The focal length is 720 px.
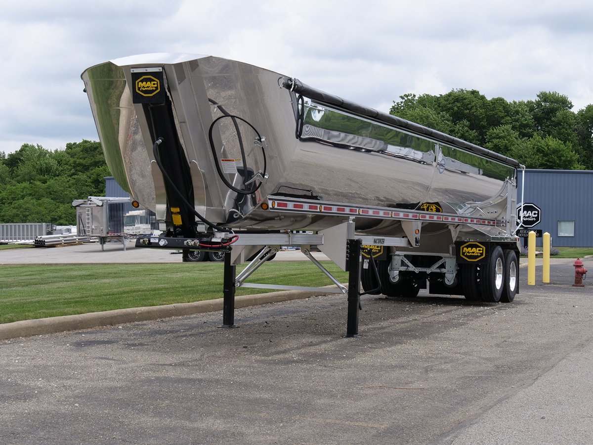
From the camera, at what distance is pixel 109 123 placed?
8.55 m

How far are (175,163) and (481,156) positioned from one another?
27.1ft

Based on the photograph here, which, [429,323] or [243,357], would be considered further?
[429,323]

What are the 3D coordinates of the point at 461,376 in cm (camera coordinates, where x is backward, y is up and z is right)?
(-734, -158, 169)

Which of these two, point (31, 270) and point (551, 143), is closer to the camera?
point (31, 270)

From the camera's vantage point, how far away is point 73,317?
399 inches

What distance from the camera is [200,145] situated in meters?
8.16

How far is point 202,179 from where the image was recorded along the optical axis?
8.23m

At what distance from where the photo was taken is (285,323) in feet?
37.0

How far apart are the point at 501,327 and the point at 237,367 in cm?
522

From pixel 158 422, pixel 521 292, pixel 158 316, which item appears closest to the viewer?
pixel 158 422

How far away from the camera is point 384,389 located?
6676 millimetres

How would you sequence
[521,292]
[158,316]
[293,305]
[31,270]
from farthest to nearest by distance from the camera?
[31,270] → [521,292] → [293,305] → [158,316]

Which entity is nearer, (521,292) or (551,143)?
(521,292)

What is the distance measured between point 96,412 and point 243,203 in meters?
3.34

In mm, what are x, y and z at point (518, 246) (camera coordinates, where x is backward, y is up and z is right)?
(-16125, -539, 4993)

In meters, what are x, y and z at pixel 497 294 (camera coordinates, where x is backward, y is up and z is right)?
(-14.70, -1.48, 4.13)

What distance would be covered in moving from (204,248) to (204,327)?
2747mm

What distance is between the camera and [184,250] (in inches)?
343

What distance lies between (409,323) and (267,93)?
5182 mm

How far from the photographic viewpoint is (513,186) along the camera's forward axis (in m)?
17.0

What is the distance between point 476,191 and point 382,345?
6.21 m

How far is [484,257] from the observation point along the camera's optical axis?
1427 cm
